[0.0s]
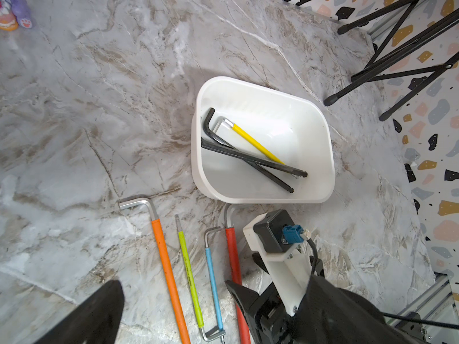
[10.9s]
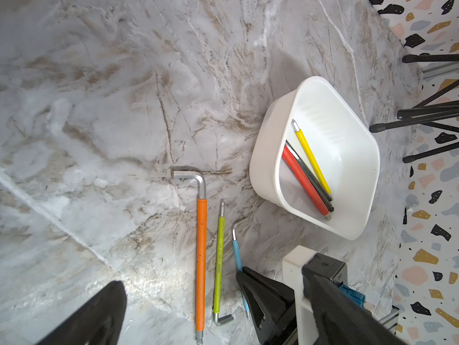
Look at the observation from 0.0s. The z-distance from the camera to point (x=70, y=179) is 0.212 meters.
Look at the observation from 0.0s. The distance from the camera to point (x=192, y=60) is 0.320 meters.
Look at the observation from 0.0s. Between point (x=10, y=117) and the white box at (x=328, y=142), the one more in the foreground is point (x=10, y=117).
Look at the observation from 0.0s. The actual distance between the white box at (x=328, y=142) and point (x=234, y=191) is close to 0.177 meters.
